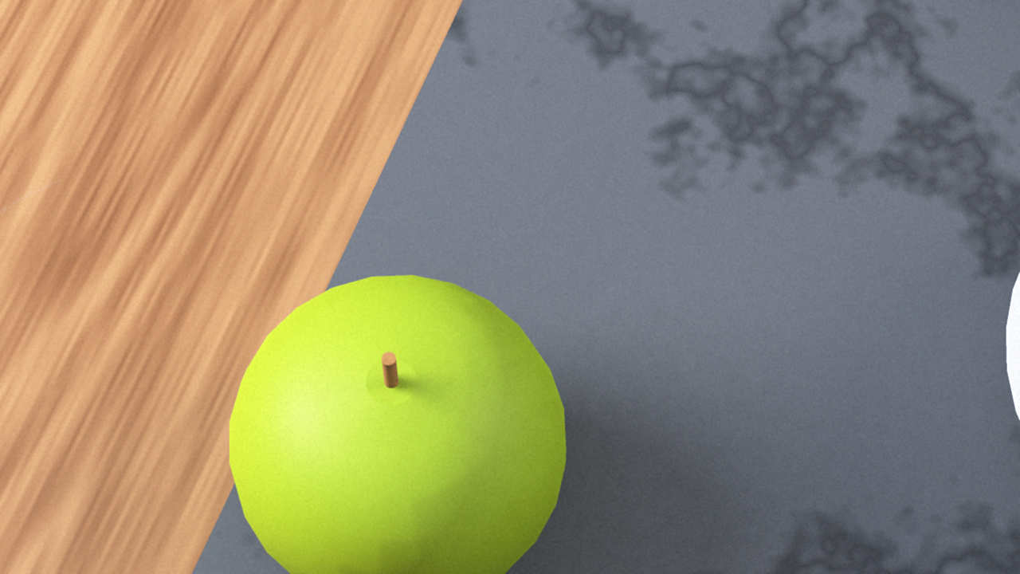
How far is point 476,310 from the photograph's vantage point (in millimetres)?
471

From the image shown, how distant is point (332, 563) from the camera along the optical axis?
460 millimetres

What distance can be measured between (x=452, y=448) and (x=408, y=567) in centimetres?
2.3

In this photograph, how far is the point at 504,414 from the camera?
0.459 meters

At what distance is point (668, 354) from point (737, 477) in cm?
2.9

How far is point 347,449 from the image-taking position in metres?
0.453

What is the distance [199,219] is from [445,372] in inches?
3.81

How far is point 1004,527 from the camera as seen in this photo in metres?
0.505

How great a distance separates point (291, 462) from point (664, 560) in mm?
84

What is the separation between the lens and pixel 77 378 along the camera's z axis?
0.519 m

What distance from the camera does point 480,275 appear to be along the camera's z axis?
1.732 ft

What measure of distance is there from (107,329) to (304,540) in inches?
3.36

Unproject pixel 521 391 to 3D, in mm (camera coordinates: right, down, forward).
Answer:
(2, 18, 464)

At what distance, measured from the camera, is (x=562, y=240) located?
53.1 cm

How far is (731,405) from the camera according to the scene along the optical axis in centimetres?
51.6

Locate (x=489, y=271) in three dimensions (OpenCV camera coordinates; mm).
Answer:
(-4, -3, 528)

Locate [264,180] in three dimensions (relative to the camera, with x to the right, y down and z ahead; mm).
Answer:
(-51, -22, 538)

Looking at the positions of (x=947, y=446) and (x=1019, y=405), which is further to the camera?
(x=947, y=446)

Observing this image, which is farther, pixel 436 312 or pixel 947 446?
pixel 947 446
